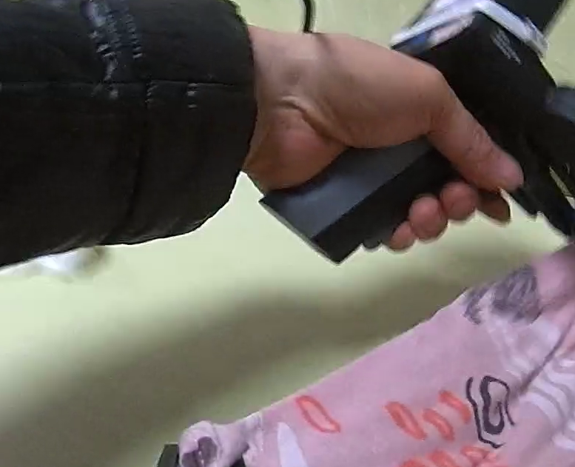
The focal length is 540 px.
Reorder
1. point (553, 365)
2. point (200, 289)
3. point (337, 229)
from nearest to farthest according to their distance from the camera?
point (337, 229), point (553, 365), point (200, 289)

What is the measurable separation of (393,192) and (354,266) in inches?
6.62

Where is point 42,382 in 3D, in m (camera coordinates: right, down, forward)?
(-0.133, 0.079, 0.272)

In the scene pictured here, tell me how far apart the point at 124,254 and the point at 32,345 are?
0.123m

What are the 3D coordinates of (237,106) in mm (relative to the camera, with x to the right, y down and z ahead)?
(-17, -45, 192)

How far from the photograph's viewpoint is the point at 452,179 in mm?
239

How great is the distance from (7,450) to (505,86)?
28.8cm

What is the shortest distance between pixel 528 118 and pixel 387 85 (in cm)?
8.1

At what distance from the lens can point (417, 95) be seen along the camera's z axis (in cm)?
20.8

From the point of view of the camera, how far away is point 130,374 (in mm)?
279

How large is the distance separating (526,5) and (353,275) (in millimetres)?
214

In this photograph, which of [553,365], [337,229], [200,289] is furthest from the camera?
[200,289]

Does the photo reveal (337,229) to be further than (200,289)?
No

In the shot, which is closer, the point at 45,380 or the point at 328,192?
the point at 328,192

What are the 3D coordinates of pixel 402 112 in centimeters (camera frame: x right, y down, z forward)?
(4.6, -4.8, 21.0)

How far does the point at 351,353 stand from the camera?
0.295 metres

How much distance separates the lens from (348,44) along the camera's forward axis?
0.681 feet

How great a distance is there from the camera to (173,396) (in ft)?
0.867

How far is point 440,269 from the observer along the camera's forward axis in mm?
384

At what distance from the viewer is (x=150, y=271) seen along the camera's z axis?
384mm

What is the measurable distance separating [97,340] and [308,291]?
0.137 meters

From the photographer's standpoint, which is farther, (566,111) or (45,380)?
(45,380)

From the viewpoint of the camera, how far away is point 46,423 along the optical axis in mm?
243
